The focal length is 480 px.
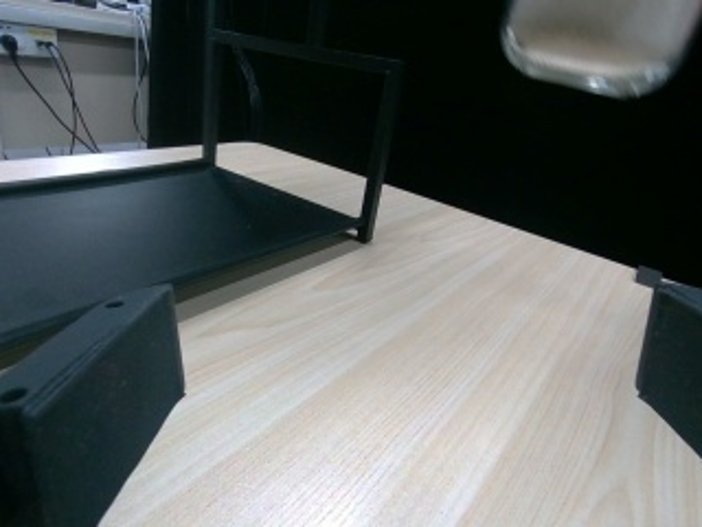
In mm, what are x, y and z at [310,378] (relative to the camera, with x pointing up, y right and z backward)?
(-52, -18, -217)

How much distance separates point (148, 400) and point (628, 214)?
949mm

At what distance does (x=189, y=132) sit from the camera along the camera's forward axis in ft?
4.464

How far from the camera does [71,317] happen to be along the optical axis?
211 mm

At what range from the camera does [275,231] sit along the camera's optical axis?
343mm

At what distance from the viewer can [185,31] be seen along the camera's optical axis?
125.6cm

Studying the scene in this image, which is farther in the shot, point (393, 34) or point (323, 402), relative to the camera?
point (393, 34)

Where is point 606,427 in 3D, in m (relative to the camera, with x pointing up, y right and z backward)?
(-0.075, 0.118, -0.214)

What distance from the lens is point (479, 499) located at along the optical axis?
0.553ft

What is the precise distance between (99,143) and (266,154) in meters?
1.261

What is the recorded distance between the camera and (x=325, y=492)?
16.3 centimetres

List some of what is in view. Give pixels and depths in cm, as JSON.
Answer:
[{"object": "held jar", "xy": [602, 45], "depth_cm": 14.3}]

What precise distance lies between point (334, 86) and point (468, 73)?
0.357 metres

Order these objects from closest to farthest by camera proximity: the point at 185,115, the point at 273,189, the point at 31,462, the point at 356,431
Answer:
the point at 31,462, the point at 356,431, the point at 273,189, the point at 185,115

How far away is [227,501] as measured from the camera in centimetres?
15.5

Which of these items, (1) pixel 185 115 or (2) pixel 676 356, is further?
(1) pixel 185 115

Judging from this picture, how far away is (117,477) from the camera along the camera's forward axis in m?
0.074

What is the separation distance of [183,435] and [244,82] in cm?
132.4
